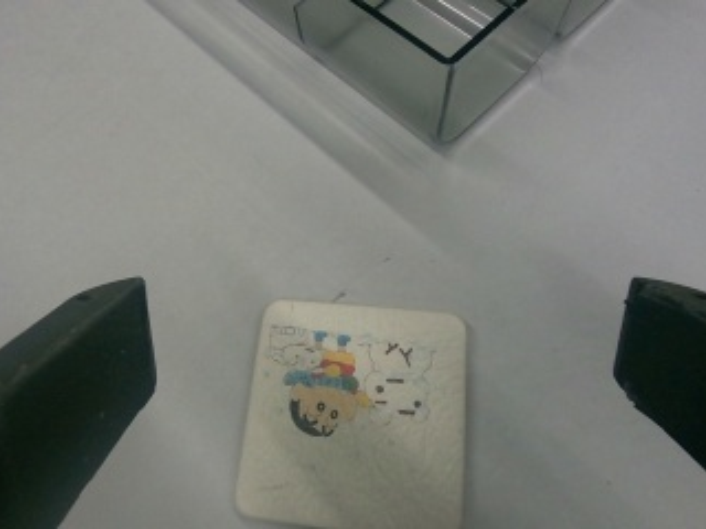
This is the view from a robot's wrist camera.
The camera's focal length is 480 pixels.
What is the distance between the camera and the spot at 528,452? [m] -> 0.128 meters
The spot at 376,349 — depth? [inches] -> 5.3 inches
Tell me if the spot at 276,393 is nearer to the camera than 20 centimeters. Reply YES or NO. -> YES
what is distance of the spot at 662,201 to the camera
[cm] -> 15.0 centimeters
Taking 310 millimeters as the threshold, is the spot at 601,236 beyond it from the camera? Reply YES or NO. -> NO
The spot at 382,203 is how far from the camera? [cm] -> 15.6 centimeters
